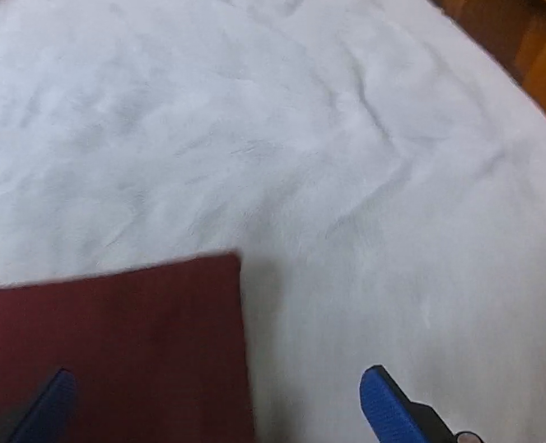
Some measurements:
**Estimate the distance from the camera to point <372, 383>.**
About 10.6 cm.

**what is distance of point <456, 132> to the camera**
About 26.5 cm.

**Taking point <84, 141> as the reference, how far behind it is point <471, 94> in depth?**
About 7.8 cm.

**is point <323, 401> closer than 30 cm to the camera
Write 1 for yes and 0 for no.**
1

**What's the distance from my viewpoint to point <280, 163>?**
About 22.4 cm.

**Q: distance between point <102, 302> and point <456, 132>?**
About 29.6 cm.

